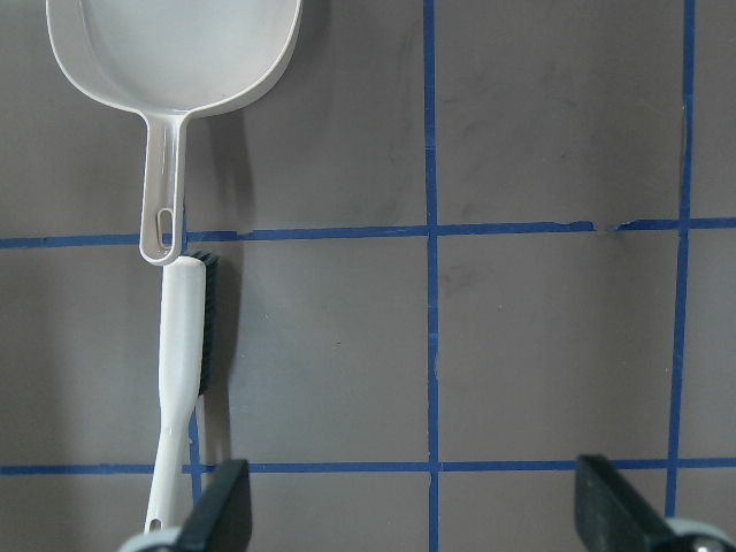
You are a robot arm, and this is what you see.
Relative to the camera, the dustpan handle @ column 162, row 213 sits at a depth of 481 mm.
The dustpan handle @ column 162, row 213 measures 31 mm across.
